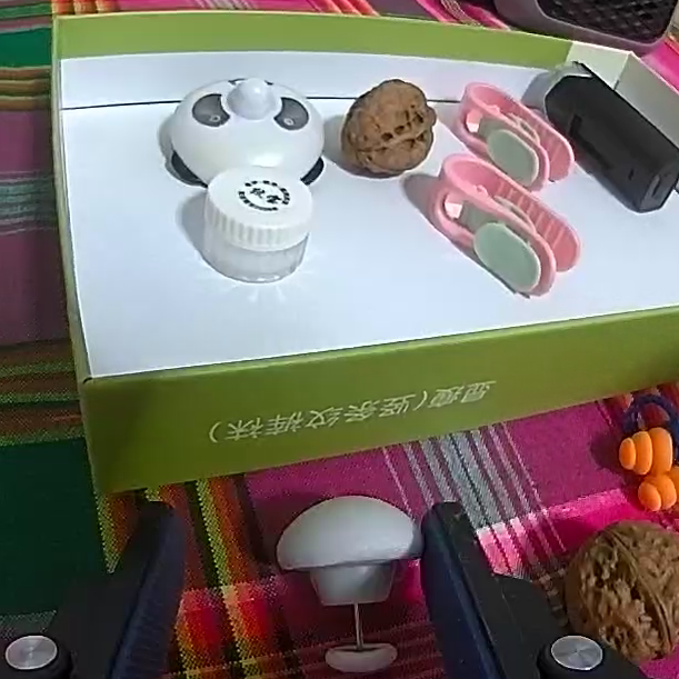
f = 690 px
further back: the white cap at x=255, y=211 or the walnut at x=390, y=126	walnut
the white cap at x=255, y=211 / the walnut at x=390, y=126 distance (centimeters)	6.0
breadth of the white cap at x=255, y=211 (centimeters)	2.5
